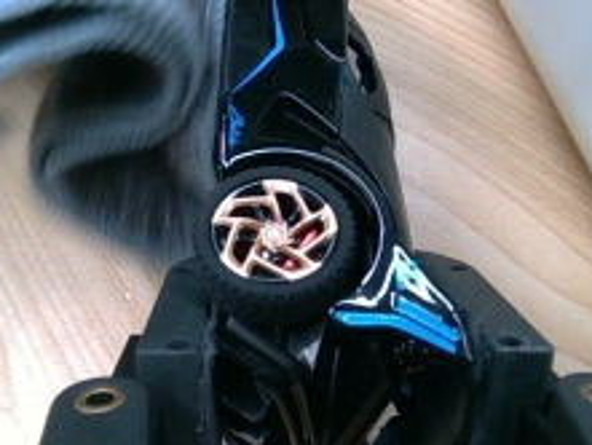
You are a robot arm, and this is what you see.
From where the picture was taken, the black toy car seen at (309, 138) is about 90 mm away.
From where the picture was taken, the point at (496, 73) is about 190 mm away.
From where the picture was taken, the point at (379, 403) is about 80 mm away.
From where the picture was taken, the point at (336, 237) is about 80 mm away.
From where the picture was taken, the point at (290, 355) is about 78 mm away.
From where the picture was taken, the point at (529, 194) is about 163 mm away.
